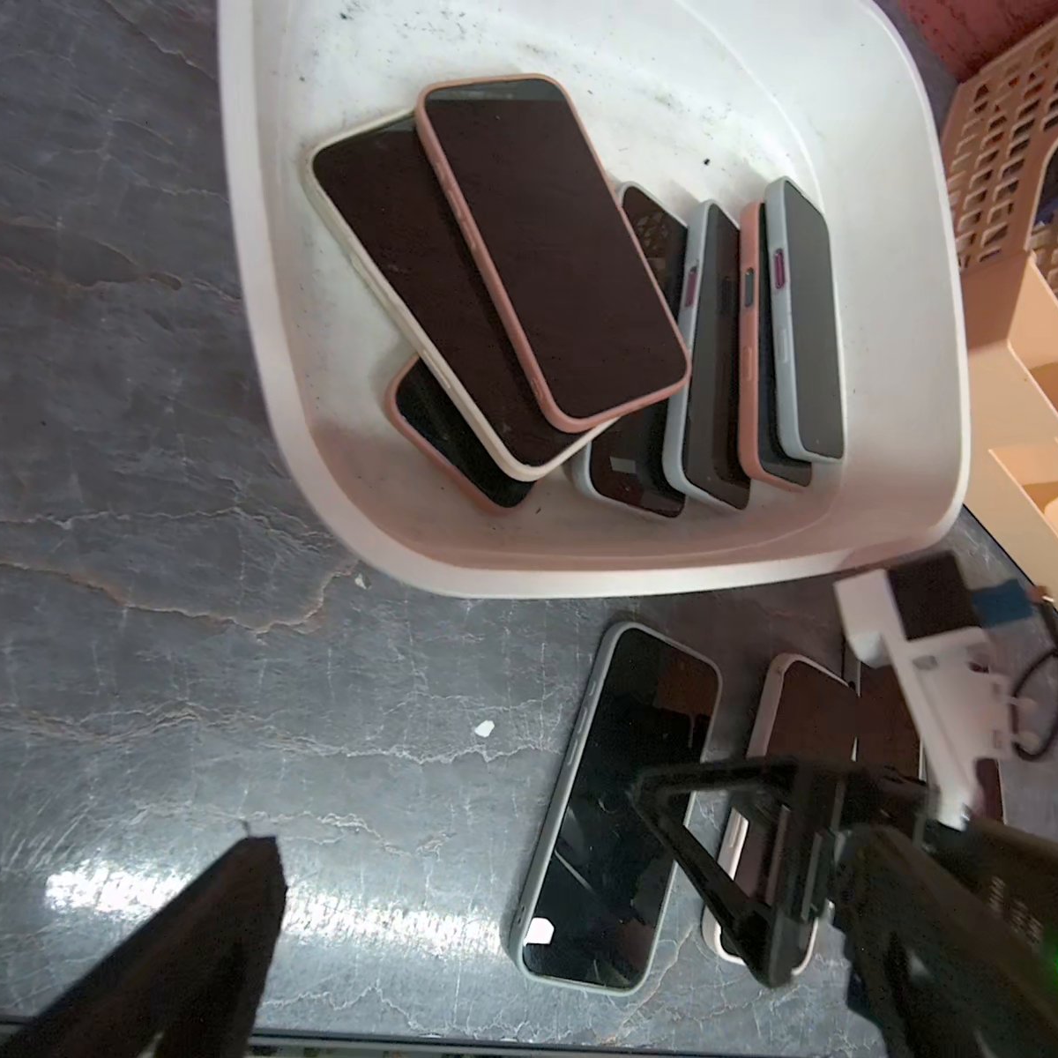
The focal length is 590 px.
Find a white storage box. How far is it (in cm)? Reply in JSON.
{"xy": [723, 93], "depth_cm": 35.6}
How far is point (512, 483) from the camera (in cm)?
26.1
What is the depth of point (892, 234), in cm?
36.4
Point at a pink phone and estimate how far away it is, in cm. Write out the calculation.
Location: (582, 306)
Endpoints: (480, 80), (629, 411)
Size in pixels = sqrt((629 - 480)**2 + (411 - 80)**2) = 363 px
Real size ~ 15.7 cm
Distance = focal length * real size / size in pixels = 590 * 15.7 / 363 = 25.5 cm
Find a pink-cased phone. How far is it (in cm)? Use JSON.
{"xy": [576, 409], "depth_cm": 24.3}
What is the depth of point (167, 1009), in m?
0.07
